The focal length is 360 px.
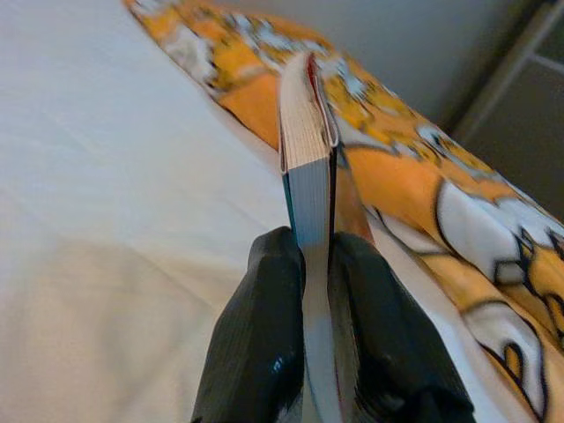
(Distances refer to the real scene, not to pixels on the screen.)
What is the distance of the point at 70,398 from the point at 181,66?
54.6 cm

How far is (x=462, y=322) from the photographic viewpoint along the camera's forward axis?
323 mm

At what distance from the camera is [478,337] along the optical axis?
30.9 cm

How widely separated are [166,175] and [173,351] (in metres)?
0.193

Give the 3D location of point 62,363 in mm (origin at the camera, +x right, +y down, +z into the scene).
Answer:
(-121, 84, 195)

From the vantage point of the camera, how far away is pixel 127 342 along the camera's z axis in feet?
0.705

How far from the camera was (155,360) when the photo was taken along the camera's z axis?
0.211m

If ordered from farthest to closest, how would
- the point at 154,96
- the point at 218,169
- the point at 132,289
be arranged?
1. the point at 154,96
2. the point at 218,169
3. the point at 132,289

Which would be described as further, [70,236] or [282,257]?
[70,236]

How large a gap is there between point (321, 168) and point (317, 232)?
17 millimetres

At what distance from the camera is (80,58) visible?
0.510 meters

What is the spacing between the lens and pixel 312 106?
0.357 feet

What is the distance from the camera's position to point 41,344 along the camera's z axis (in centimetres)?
19.9

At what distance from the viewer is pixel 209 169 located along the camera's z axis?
394mm

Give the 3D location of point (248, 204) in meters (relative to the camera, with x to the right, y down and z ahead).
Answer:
(-0.036, -0.006, 0.367)

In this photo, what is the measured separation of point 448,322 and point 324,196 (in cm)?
28.6

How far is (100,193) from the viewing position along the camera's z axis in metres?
0.310

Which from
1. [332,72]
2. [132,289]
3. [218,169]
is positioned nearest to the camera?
[132,289]

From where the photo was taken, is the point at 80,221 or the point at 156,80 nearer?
the point at 80,221

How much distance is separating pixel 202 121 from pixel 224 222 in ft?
0.673

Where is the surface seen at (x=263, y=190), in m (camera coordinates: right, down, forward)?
(-0.023, -0.021, 0.394)

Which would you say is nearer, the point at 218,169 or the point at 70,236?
the point at 70,236

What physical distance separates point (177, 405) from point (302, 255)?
6.07 inches
